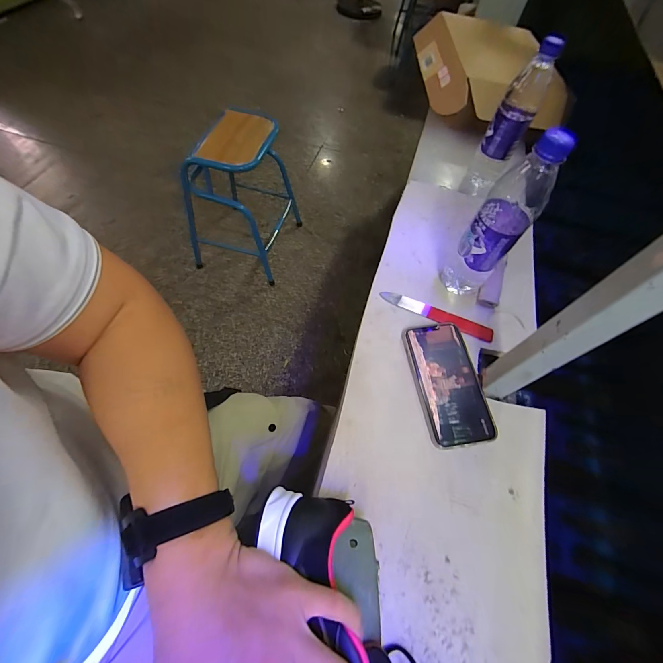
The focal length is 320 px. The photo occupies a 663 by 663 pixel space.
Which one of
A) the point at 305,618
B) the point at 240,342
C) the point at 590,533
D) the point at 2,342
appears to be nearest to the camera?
the point at 2,342

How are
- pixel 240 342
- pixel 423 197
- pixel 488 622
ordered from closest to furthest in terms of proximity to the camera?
1. pixel 488 622
2. pixel 423 197
3. pixel 240 342

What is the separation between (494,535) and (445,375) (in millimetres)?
179

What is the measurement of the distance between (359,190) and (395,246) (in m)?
1.314

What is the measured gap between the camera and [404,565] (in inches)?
12.95

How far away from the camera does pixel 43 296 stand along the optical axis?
205mm

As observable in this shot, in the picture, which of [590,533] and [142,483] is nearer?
[142,483]

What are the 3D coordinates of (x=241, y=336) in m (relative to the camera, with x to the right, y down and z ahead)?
(-0.350, 0.021, 1.245)

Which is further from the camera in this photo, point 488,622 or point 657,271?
point 488,622

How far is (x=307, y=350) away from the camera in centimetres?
123.5

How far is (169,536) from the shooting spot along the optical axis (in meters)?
0.231

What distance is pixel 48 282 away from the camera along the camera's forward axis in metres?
0.203

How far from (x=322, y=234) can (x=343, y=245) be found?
120mm

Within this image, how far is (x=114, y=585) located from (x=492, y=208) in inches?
22.80

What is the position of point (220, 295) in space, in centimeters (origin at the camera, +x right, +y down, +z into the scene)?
(-46.4, -15.2, 134.0)

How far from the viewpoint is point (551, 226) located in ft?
2.374

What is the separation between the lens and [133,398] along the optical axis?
0.842 ft

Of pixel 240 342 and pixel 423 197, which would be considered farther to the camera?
pixel 240 342

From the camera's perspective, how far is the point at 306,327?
1.280 meters

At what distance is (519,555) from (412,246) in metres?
0.432

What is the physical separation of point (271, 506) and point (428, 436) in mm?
202

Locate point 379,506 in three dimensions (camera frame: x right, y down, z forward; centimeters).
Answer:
(5.3, 19.3, 35.3)

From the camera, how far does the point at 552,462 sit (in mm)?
462
